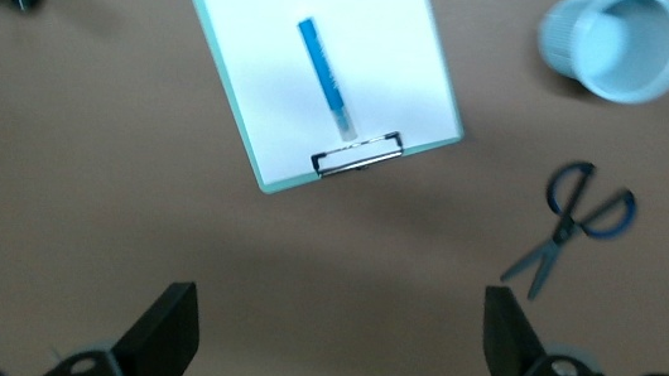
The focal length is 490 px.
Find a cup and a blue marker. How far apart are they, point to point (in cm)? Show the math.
Cup: pixel (622, 42), depth ≈ 46.0 cm
Blue marker: pixel (306, 27), depth ≈ 47.7 cm
Offset across the image ≈ 30.3 cm
Depth offset = 47.7 - 46.0 = 1.7 cm
Total distance = sqrt(offset across the image^2 + depth offset^2) = sqrt(30.3^2 + 1.7^2) = 30.3 cm
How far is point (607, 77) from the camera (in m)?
0.45
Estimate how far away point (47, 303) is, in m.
0.56
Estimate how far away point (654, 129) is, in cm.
49.4
